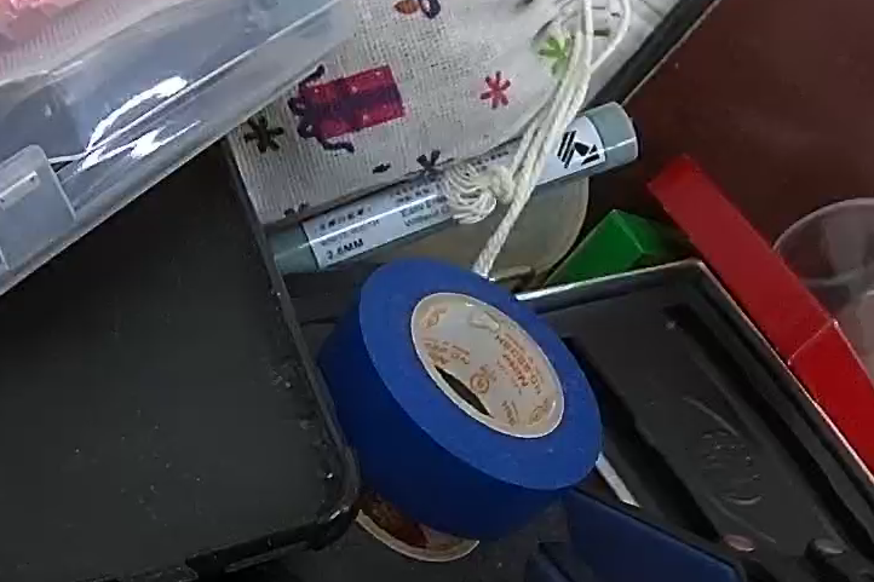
Quick check: width of the blue tape roll?
Answer: Somewhere near 0.05 m.
From this vantage point, how far off is the blue tape roll?
Answer: About 0.15 m.
camera to the plastic cup distance pls
Answer: About 0.32 m.
Straight-line distance, the plastic cup near 849,249 to the blue tape roll near 452,467?
Answer: Approximately 0.25 m.
